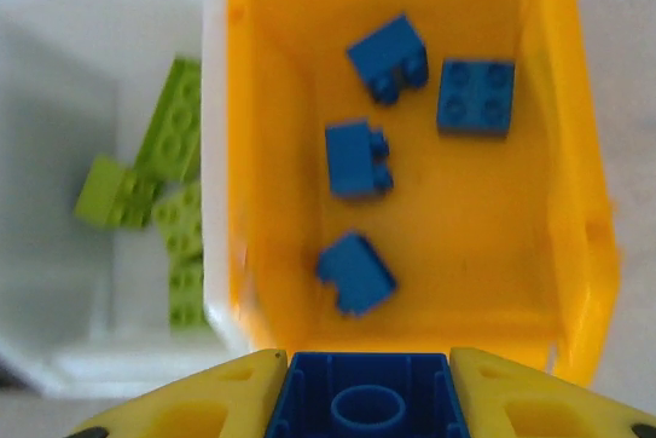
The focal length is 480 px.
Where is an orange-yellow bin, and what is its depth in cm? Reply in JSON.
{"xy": [491, 231], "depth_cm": 21.6}
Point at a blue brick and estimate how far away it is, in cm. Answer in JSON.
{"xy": [389, 58], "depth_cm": 20.6}
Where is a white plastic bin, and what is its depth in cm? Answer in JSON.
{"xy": [77, 49], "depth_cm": 23.6}
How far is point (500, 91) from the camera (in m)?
0.205
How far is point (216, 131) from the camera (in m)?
0.169
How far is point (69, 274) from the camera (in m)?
0.228
